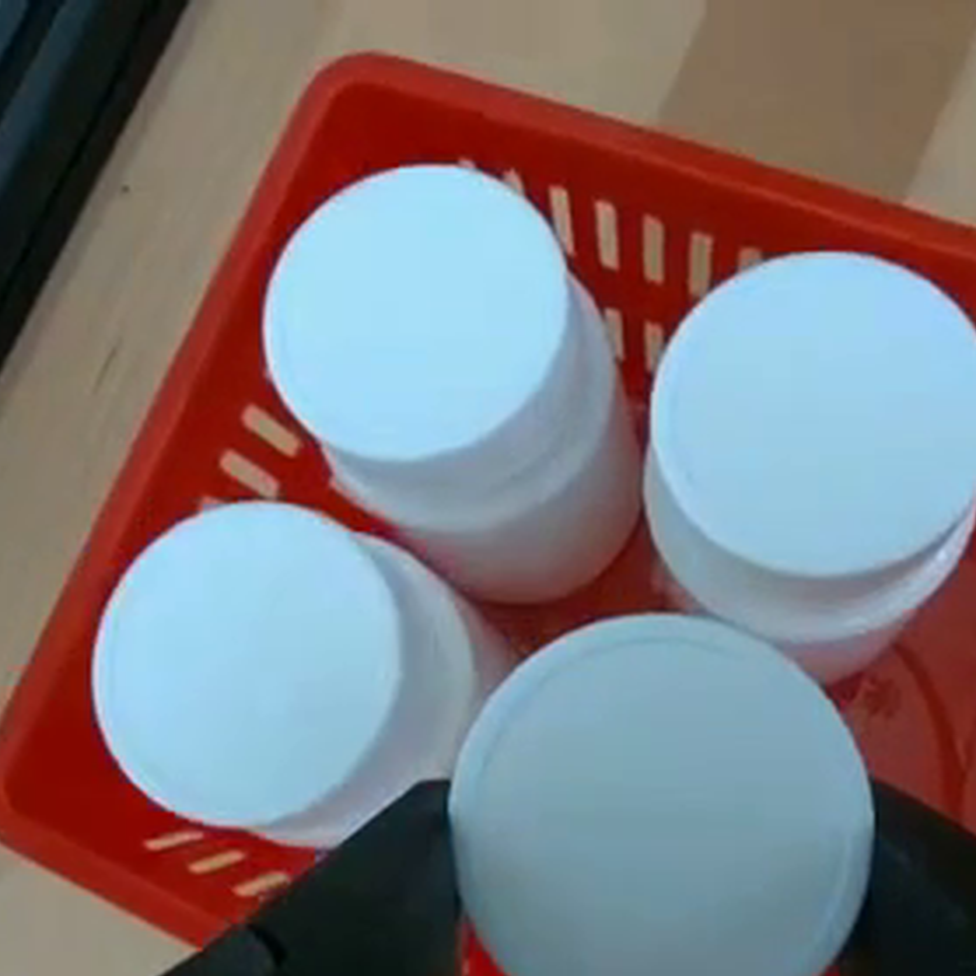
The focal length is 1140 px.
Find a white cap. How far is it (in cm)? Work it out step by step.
Pixel: (659, 774)
Edges: (453, 830), (869, 830)
Span in pixels = 869 − 453 = 416 px
Real span ≈ 3.3 cm
Depth = focal length × real span ÷ span in pixels = 1140 × 3.3 ÷ 416 = 9.0 cm
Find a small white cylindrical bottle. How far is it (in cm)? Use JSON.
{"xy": [442, 369], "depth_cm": 11.5}
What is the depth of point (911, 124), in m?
0.192
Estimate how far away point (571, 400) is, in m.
0.125
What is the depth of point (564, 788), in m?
0.088
